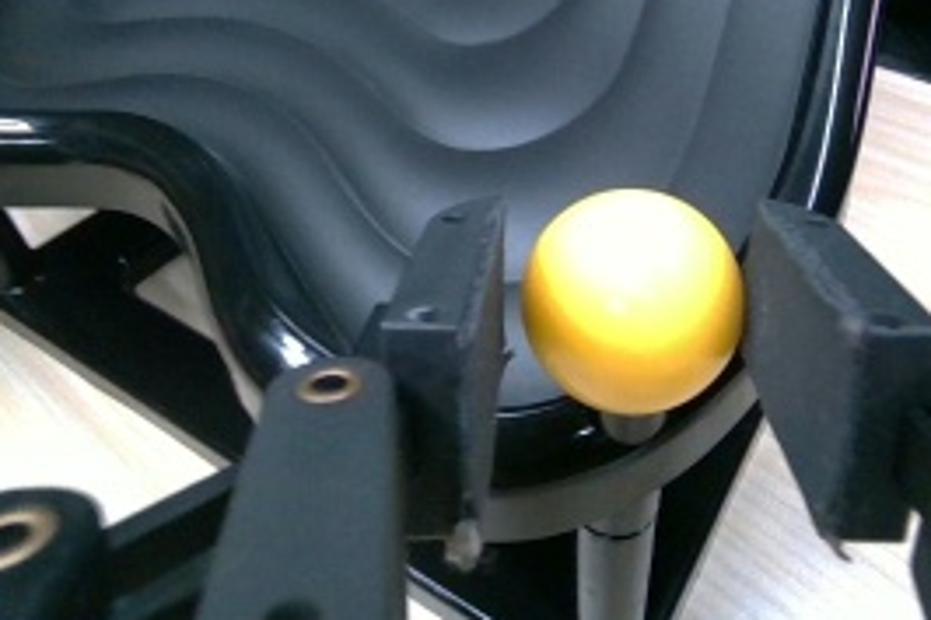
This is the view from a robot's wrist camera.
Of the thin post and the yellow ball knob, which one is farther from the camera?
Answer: thin post
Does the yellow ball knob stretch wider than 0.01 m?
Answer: Yes
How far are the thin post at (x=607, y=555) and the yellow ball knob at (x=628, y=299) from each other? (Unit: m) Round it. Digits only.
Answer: 0.06
